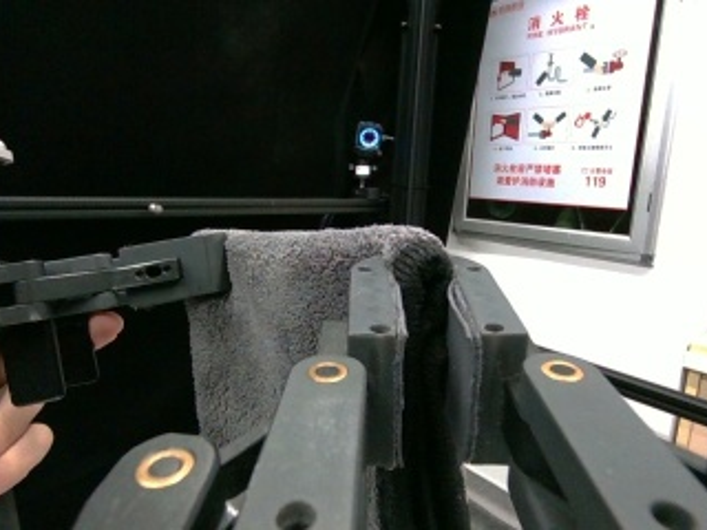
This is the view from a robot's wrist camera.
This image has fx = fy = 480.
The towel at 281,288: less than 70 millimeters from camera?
no
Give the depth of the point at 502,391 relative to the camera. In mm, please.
80
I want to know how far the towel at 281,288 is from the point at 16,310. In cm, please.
9.0
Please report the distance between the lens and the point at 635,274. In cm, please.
121.0
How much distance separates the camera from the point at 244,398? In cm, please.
18.4
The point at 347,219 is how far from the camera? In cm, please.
144.3
